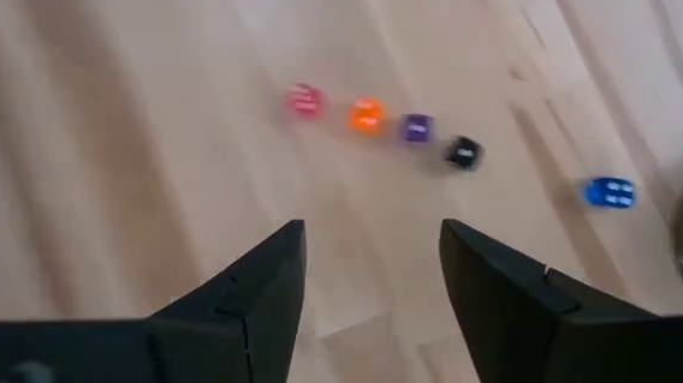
If you're looking at the orange die at (367, 113) in the image and want to look at the blue die at (607, 192) next, which way do you shift your gaze, left or right?
Answer:
right
For a vector drawn from the blue die at (607, 192) to the pink die at (306, 96) in image coordinates, does its horizontal component point left or right?
Answer:
left
Sweeping your gaze up the frame from its lower edge, which would you notice first, the pink die at (306, 96) or the blue die at (607, 192)?
Answer:
the blue die
Which edge of the image, right or left, should be trimmed inward to remove the purple die at (419, 123) while keeping the pink die at (306, 96)?
Answer:
right
